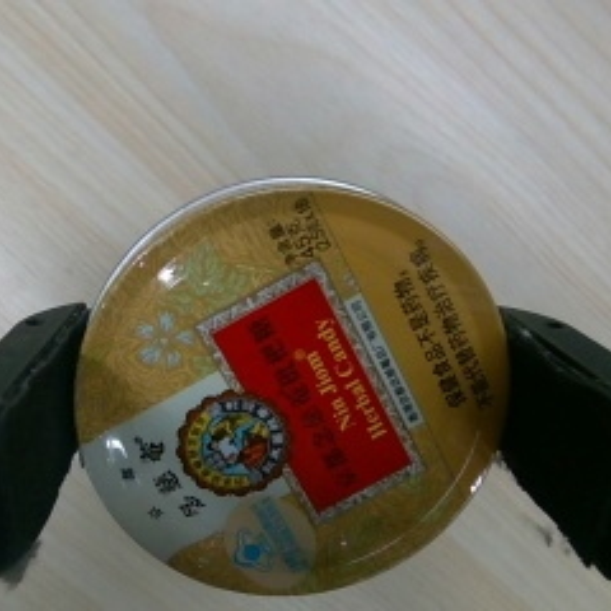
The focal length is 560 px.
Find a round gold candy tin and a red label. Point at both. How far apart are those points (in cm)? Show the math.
Round gold candy tin: at (294, 385), depth ≈ 7.5 cm
Red label: at (286, 347), depth ≈ 7.4 cm
Difference in the image plane ≈ 0.5 cm
Depth difference = 7.5 - 7.4 = 0.1 cm
Straight-line distance = √(difference in the image plane² + depth difference²) = √(0.5² + 0.1²) = 0.5 cm
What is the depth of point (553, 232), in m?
0.164
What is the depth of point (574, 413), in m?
0.070
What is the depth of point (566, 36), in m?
0.157
